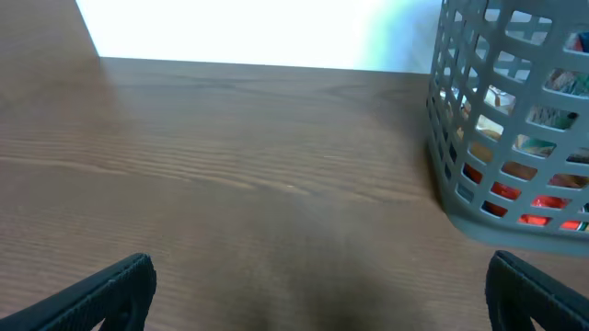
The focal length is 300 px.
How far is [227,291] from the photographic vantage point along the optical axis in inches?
9.63

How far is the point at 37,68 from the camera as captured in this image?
1.751 feet

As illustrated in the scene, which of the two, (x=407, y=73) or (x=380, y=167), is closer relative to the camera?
(x=380, y=167)

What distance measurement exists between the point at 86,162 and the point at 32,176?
0.191ft

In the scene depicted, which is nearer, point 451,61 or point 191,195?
point 451,61

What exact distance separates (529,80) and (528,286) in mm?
134

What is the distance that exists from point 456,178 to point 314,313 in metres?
0.162

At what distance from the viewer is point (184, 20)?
59.0 centimetres

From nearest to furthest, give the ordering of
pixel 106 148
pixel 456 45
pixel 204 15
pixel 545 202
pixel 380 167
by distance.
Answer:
1. pixel 545 202
2. pixel 456 45
3. pixel 380 167
4. pixel 106 148
5. pixel 204 15

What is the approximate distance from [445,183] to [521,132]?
0.370 ft

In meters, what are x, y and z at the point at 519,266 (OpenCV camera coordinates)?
(0.059, 0.026, 0.078)

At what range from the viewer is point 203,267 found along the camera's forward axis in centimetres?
26.3

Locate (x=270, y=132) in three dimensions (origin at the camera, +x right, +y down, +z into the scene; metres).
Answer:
(-0.037, -0.047, 0.425)

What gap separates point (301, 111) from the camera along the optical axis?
470 mm

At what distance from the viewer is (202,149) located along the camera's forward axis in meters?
0.395

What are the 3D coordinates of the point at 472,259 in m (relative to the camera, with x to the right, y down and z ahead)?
(0.158, 0.084, 0.266)

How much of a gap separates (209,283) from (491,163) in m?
0.235

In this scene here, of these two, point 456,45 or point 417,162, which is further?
point 417,162

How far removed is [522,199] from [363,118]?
27.1cm

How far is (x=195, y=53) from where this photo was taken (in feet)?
2.065

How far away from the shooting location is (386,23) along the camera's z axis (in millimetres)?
537

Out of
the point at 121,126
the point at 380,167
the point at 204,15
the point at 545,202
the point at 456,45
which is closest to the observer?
the point at 545,202

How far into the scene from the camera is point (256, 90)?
528 mm
